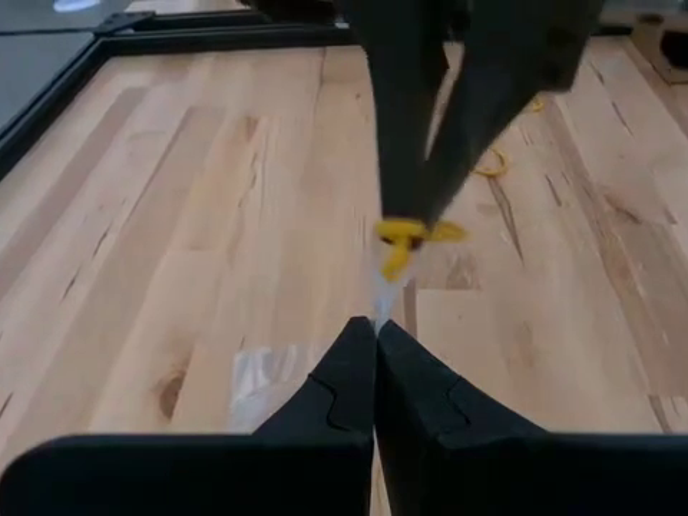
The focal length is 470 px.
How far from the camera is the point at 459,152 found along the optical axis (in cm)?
13.5

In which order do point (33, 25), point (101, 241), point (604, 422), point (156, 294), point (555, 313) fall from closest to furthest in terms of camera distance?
point (604, 422) → point (555, 313) → point (156, 294) → point (101, 241) → point (33, 25)

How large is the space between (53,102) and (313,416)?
54.0 cm

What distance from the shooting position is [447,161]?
0.447 feet

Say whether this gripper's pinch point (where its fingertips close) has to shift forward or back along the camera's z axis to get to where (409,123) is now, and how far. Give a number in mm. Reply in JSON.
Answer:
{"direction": "forward", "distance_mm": 27}

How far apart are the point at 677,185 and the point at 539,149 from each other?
3.90 inches

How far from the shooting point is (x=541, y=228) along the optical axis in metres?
0.323

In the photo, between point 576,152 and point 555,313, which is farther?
point 576,152

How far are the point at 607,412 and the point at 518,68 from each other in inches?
7.45

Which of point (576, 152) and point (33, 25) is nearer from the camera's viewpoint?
point (576, 152)

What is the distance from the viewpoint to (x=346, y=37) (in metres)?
0.525

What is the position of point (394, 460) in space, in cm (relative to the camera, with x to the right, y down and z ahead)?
(0.9, 3.5, 7.9)

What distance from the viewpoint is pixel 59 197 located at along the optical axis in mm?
381

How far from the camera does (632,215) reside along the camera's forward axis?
1.070 ft

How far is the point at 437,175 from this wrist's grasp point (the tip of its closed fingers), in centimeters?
5.6

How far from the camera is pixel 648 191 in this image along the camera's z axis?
0.342 metres

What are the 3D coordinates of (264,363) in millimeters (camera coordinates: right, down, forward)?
(-46, 60, 265)

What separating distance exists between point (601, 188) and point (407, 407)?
0.338m

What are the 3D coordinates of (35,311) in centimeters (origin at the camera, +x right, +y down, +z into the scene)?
(-20.6, 3.6, 30.1)

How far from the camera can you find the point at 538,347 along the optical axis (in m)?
0.262

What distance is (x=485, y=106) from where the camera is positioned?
0.130 metres

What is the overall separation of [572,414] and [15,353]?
12.70 inches

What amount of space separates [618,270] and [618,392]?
8.7 cm

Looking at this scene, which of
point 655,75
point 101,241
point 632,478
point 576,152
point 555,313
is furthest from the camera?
point 655,75

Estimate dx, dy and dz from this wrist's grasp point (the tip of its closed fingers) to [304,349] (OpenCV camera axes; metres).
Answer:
(-0.030, 0.033, 0.160)

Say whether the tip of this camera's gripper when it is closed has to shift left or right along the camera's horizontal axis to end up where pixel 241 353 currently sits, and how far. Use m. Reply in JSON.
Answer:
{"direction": "left", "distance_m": 0.067}

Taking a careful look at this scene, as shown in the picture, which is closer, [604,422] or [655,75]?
[604,422]
